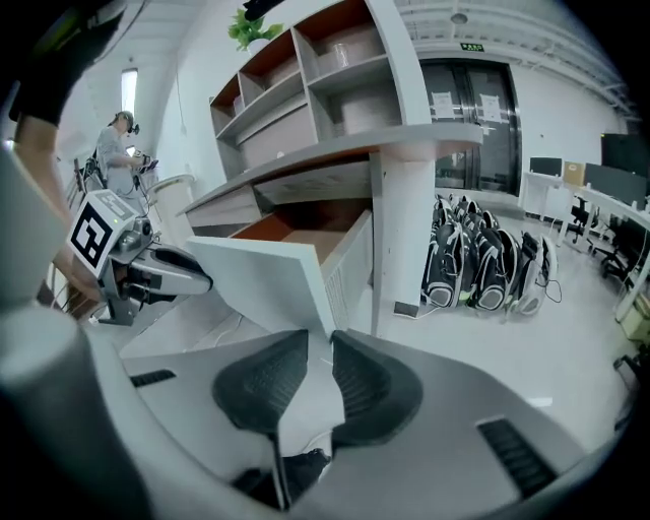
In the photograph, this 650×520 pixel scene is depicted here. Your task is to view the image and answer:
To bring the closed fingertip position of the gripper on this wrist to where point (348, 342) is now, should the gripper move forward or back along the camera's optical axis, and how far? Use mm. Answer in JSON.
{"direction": "back", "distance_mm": 19}

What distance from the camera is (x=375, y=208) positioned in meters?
0.158

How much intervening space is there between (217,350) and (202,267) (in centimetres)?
15.0

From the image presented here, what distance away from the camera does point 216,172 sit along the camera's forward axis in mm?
988

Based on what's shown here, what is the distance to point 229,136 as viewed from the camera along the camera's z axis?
62.9 centimetres

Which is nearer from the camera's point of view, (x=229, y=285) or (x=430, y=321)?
(x=229, y=285)

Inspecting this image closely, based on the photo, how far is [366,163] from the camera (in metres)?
0.141

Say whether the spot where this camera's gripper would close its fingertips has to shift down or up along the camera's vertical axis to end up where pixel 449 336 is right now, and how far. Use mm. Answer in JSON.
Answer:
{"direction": "down", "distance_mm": 321}

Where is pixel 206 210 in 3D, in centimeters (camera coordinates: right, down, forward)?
(-36.4, -14.7, 40.0)

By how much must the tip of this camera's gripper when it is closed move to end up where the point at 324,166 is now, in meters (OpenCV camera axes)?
(0.008, -0.162, 0.060)

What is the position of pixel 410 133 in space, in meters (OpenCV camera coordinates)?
(0.057, -0.082, 0.077)

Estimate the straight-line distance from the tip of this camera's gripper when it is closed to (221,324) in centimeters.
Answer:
107.8

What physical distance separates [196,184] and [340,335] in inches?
79.21

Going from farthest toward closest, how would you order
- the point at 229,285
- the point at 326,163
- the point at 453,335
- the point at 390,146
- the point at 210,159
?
the point at 210,159
the point at 453,335
the point at 326,163
the point at 229,285
the point at 390,146

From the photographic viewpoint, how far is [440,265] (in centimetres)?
62.0

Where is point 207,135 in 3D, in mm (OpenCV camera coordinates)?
(-900, -949, 828)

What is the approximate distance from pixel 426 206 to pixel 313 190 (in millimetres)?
441

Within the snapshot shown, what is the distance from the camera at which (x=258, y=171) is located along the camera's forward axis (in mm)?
159

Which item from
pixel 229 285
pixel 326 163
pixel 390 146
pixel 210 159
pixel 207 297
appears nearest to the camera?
pixel 390 146

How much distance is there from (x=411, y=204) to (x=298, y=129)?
54.1cm

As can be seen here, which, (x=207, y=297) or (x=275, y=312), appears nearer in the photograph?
(x=275, y=312)

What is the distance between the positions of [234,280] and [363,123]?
0.586 m

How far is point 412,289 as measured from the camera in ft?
2.070

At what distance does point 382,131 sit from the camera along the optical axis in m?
0.085

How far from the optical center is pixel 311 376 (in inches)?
21.50

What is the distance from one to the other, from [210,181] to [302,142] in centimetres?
108.2
